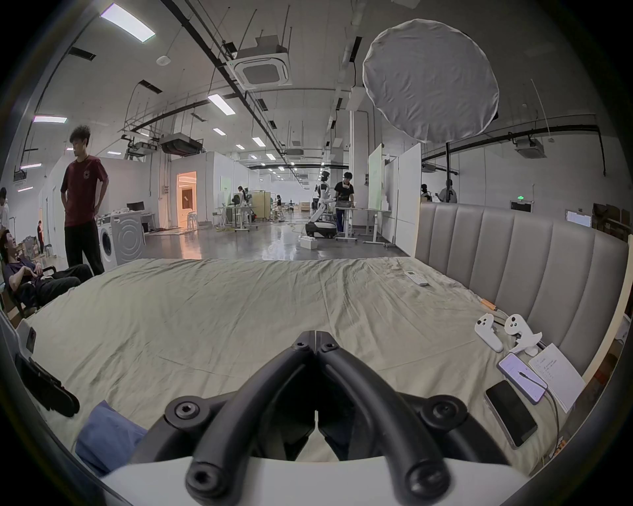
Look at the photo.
the surface at 418,162 / the surface at 335,357 distance: 2.95 metres
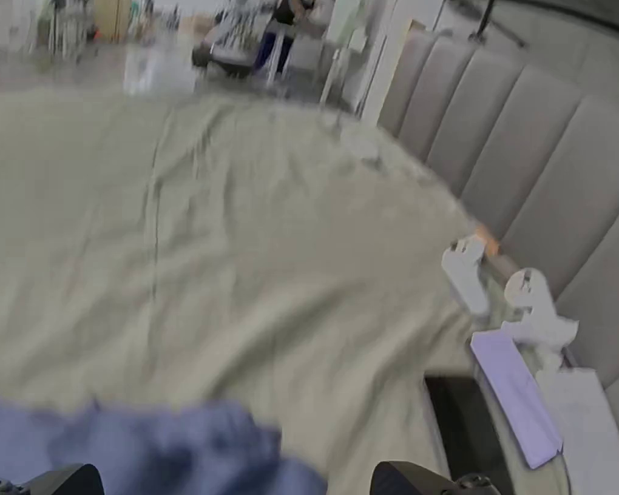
the surface at 393,179 / the surface at 6,308 distance: 0.68 metres
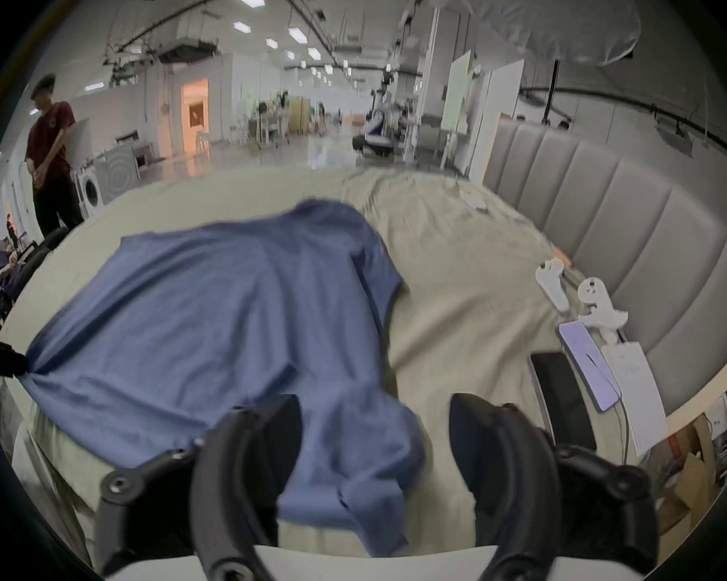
the surface at 539,235 / the surface at 520,338 distance: 0.47 metres
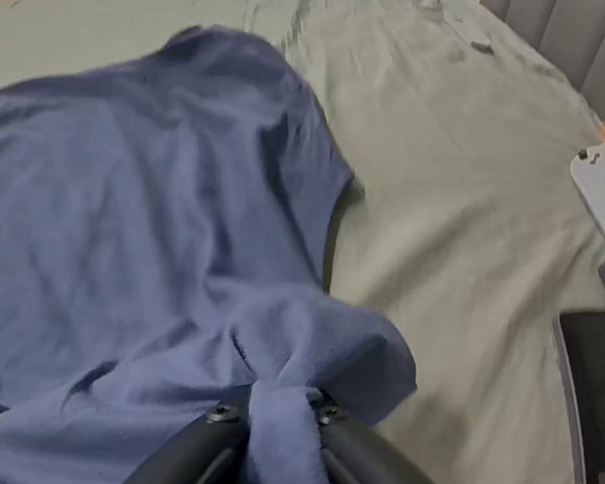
the surface at 501,139 / the surface at 107,331 distance: 0.45 metres
